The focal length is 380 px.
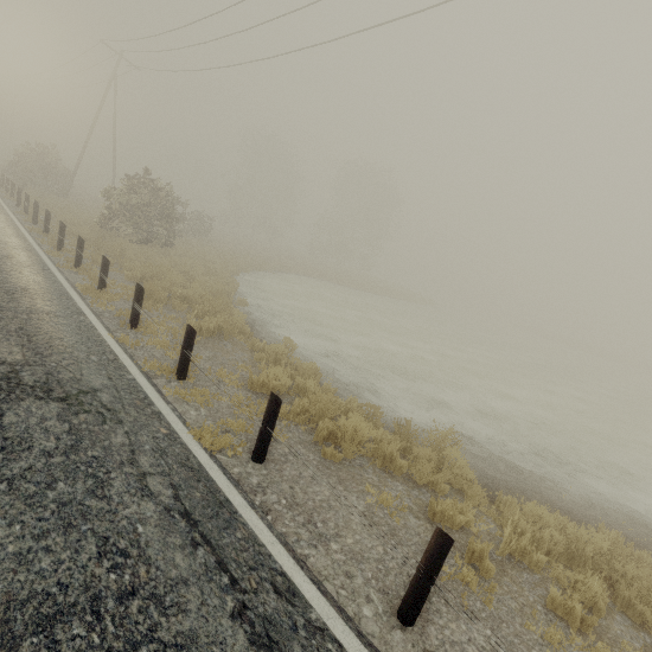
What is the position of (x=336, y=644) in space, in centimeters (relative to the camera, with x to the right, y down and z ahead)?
(8, 252, 287)

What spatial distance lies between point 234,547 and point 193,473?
1117 millimetres

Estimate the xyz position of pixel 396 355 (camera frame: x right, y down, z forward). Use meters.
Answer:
(2.95, 1.26, 15.88)

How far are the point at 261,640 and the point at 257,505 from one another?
162 centimetres

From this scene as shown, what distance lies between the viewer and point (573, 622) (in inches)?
156

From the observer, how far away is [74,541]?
296cm

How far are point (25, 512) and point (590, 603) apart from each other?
19.7 ft

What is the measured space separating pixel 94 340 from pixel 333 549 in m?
5.61

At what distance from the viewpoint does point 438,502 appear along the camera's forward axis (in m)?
5.33

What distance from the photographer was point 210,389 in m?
6.83

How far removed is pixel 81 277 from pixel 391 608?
1167cm

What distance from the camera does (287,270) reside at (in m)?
31.6

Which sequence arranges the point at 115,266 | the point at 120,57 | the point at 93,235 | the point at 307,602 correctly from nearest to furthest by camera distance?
the point at 307,602, the point at 115,266, the point at 93,235, the point at 120,57

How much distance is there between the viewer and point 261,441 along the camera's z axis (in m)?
5.02

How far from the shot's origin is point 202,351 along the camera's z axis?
8.49m

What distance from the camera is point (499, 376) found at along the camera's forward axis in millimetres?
18647

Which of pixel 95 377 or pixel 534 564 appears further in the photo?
pixel 95 377

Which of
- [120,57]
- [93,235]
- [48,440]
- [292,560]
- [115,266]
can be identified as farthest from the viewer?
[120,57]

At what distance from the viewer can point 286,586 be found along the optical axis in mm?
3230

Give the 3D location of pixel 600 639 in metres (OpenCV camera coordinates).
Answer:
(2.97, 3.40, 3.95)

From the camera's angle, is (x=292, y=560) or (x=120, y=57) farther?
(x=120, y=57)

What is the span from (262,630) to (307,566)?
3.06ft
